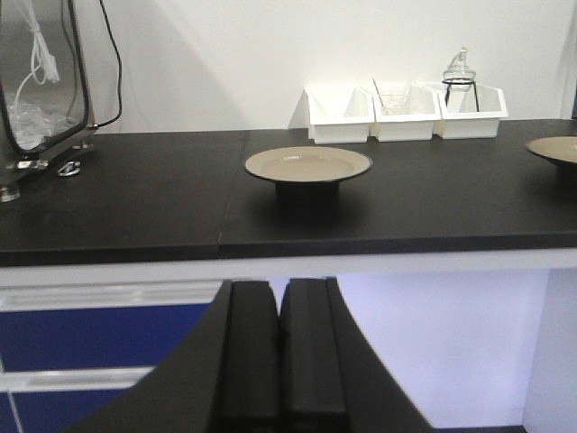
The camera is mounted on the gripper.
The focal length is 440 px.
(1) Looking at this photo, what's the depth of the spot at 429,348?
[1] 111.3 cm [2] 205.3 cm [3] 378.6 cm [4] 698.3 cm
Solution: 1
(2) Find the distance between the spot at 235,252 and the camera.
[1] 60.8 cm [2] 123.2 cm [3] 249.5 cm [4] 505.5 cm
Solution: 1
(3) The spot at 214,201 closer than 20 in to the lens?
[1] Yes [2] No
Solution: 2
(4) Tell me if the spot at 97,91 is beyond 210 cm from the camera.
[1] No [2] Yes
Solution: 1
